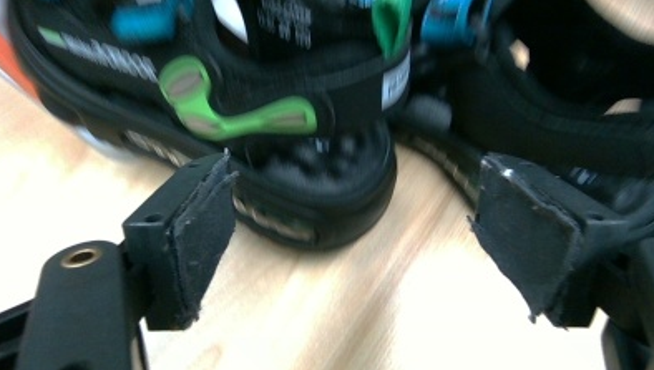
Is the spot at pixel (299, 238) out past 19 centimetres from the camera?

no

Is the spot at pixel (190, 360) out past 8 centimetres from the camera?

yes

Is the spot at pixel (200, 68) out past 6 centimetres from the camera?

yes

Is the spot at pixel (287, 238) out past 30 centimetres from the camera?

no

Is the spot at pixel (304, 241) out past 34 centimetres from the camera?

no

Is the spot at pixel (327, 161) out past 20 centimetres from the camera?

no

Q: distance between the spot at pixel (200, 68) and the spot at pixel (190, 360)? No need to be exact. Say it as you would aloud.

eleven centimetres

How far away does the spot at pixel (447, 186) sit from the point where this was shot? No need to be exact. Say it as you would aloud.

seventeen centimetres

